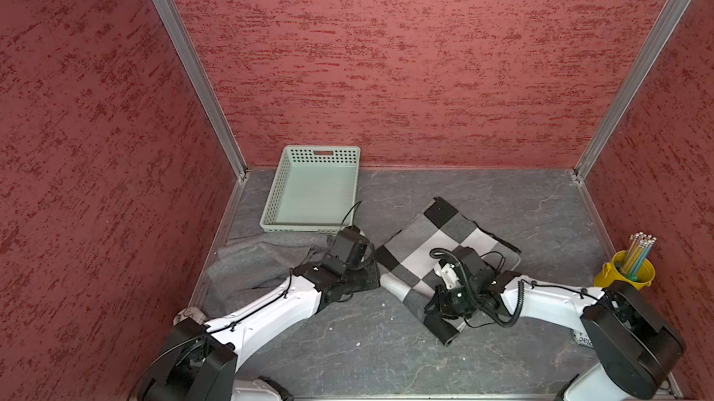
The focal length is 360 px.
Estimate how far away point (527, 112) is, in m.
1.084
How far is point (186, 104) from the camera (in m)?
0.963
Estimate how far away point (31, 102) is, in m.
0.547
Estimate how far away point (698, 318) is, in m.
0.790
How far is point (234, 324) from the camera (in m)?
0.476
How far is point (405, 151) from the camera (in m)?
1.205
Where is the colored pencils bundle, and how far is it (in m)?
(639, 245), 0.848 m
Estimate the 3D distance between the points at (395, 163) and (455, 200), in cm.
25.4
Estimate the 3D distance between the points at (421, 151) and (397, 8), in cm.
46.8
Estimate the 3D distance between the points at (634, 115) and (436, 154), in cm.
58.3
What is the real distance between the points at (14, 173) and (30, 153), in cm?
4.1
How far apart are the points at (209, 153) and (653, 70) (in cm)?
126.9
